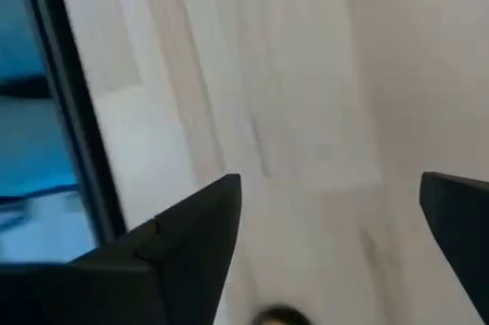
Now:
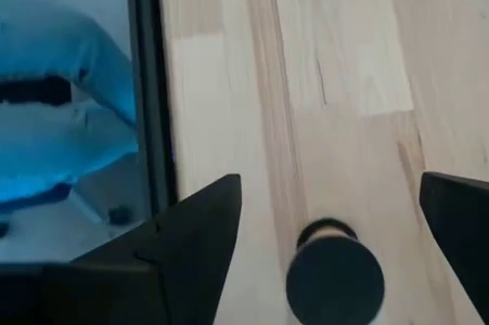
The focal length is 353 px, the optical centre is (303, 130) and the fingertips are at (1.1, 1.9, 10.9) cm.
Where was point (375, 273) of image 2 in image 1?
out of view
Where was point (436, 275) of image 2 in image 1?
out of view
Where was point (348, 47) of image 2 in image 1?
[289, 97]
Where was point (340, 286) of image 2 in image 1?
out of view
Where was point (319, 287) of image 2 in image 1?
out of view
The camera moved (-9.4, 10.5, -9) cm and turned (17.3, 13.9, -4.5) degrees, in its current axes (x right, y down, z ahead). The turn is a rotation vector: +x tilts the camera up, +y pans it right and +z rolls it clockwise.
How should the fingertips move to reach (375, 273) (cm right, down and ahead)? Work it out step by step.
Match in image 1: out of view, so can't triangulate
Depth by eye ≈ 16.2 cm
Right of the camera = (x - centre x) × depth / focal length = (375 - 303) × 16.2 / 353 = 3.3 cm
Down from the camera = (y - centre y) × depth / focal length = (273 - 130) × 16.2 / 353 = 6.6 cm
From the fingertips = (right, down, depth) - fingertips = (3.3, 6.6, 16.2) - (1.1, 1.9, 10.9) = (2.2, 4.7, 5.3) cm
Between the fingers? no
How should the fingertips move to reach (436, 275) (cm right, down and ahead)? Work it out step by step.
Match in image 1: out of view, so can't triangulate
Depth by eye ≈ 25.5 cm
Right of the camera ≈ 9.7 cm
Down from the camera ≈ 10.6 cm
From the fingertips = (right, down, depth) - fingertips = (9.7, 10.6, 25.5) - (1.1, 1.9, 10.9) = (8.6, 8.7, 14.6) cm
Between the fingers? no
